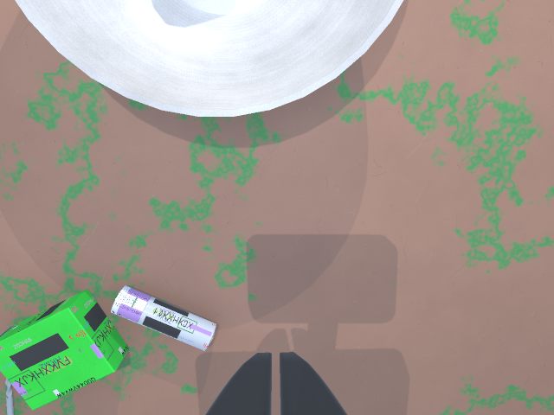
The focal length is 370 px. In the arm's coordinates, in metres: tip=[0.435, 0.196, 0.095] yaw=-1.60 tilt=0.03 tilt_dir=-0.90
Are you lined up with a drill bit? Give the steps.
Drill bit: at (9, 399)
Where the gripper would land: (272, 270)
Offset right in the image ≈ -0.186 m
Offset up in the image ≈ -0.090 m
Image right, in the arm's axes = (cos(yaw), sin(yaw)) = (cos(-1.60), sin(-1.60)) = (-0.029, -1.000)
Image up, in the arm's axes = (-sin(yaw), cos(yaw)) = (1.000, -0.029)
Move = offset right * image right + offset up * image up = -0.186 * (-0.029, -1.000) + (-0.090) * (1.000, -0.029) = (-0.085, 0.189) m
Target = tip + move = (0.435, 0.196) + (-0.085, 0.189) = (0.350, 0.385) m
Length of the move = sqrt((-0.085)^2 + 0.189^2) = 0.207 m
Lined up (within 0.02 m)? 0.207 >= 0.02, so no
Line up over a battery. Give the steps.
Battery: at (164, 317)
Where the gripper would land: (272, 270)
Offset right in the image ≈ -0.068 m
Offset up in the image ≈ -0.023 m
Image right, in the arm's axes = (cos(yaw), sin(yaw)) = (cos(-1.60), sin(-1.60)) = (-0.029, -1.000)
Image up, in the arm's axes = (-sin(yaw), cos(yaw)) = (1.000, -0.029)
Move = offset right * image right + offset up * image up = -0.068 * (-0.029, -1.000) + (-0.023) * (1.000, -0.029) = (-0.021, 0.069) m
Target = tip + move = (0.435, 0.196) + (-0.021, 0.069) = (0.414, 0.265) m
Length of the move = sqrt((-0.021)^2 + 0.069^2) = 0.072 m
Lined up to begin with (within 0.02 m)? 0.072 >= 0.02, so no
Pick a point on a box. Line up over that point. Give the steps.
Box: at (61, 350)
Where the gripper would land: (272, 270)
Offset right in the image ≈ -0.130 m
Offset up in the image ≈ -0.038 m
Image right, in the arm's axes = (cos(yaw), sin(yaw)) = (cos(-1.60), sin(-1.60)) = (-0.029, -1.000)
Image up, in the arm's axes = (-sin(yaw), cos(yaw)) = (1.000, -0.029)
Move = offset right * image right + offset up * image up = -0.130 * (-0.029, -1.000) + (-0.038) * (1.000, -0.029) = (-0.034, 0.131) m
Target = tip + move = (0.435, 0.196) + (-0.034, 0.131) = (0.401, 0.327) m
Length of the move = sqrt((-0.034)^2 + 0.131^2) = 0.135 m
Lined up to begin with (within 0.02 m)? 0.135 >= 0.02, so no
